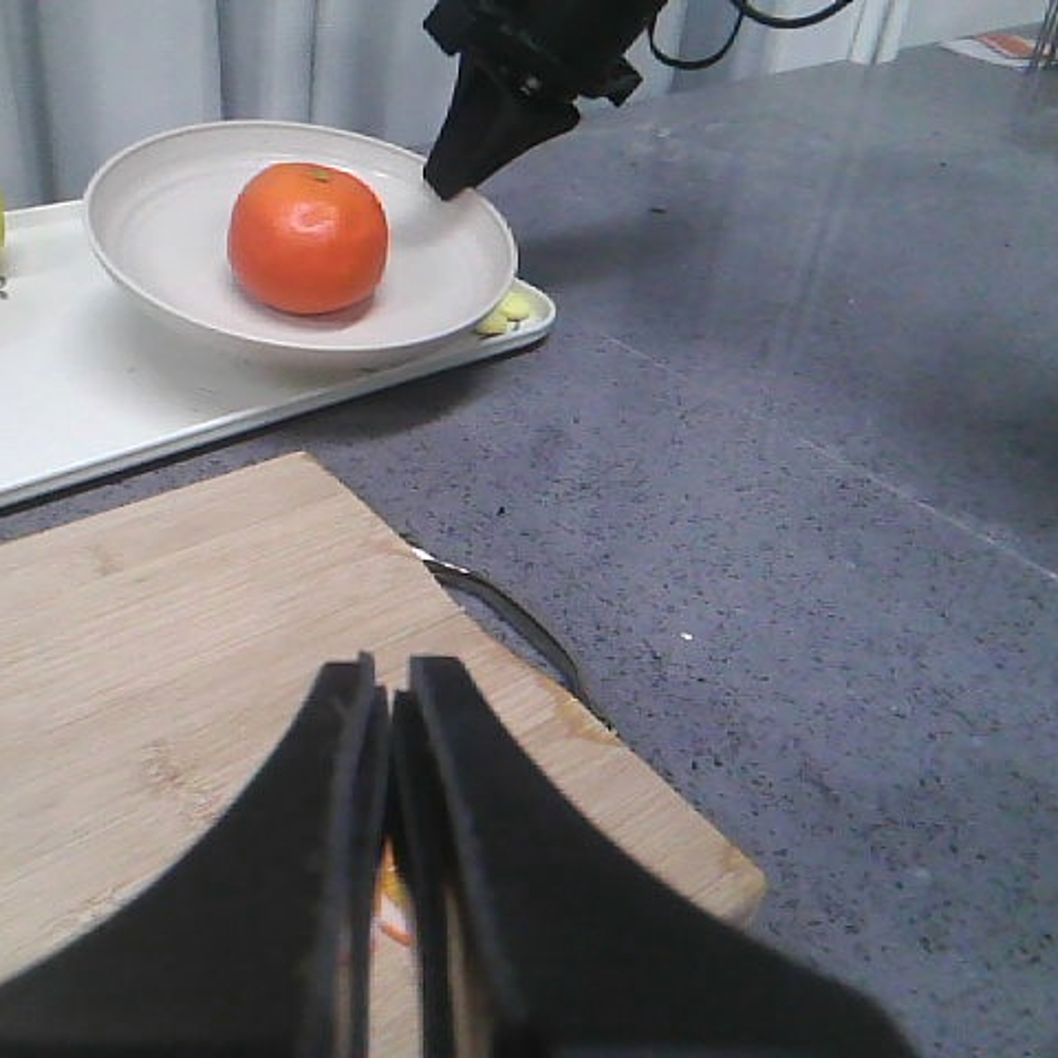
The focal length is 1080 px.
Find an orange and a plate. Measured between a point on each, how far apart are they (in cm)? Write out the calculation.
Orange: at (307, 236), depth: about 47.5 cm
Plate: at (159, 199), depth: about 53.0 cm
Difference across the image: about 8.2 cm
Depth difference = 53.0 - 47.5 = 5.5 cm
Total distance = sqrt(difference across the image^2 + depth difference^2) = sqrt(8.2^2 + 5.5^2) = 9.9 cm
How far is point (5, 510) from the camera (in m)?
0.425
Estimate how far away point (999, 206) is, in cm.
77.8
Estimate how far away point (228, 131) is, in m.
0.551
